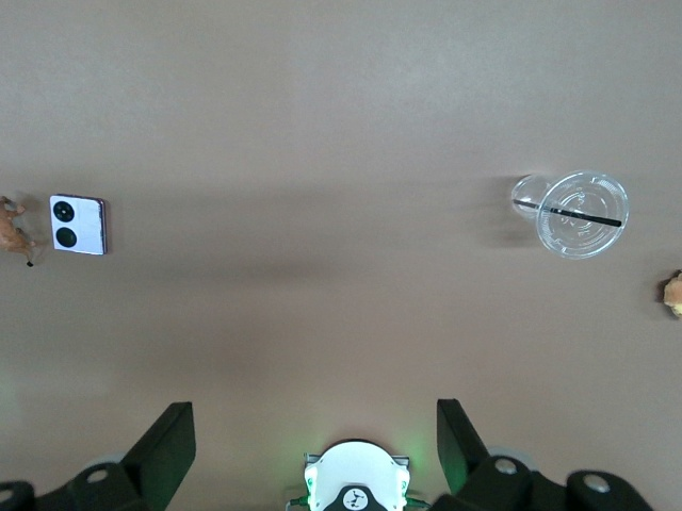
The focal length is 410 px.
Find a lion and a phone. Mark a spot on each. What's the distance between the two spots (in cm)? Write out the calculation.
Lion: pixel (13, 228), depth ≈ 61.4 cm
Phone: pixel (79, 224), depth ≈ 60.9 cm
Offset across the image ≈ 10.4 cm
Depth offset = 61.4 - 60.9 = 0.5 cm
Total distance = √(offset across the image² + depth offset²) = √(10.4² + 0.5²) = 10.4 cm
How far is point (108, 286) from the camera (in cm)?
65.6
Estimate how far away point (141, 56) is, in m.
0.55
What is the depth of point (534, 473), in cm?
10.3
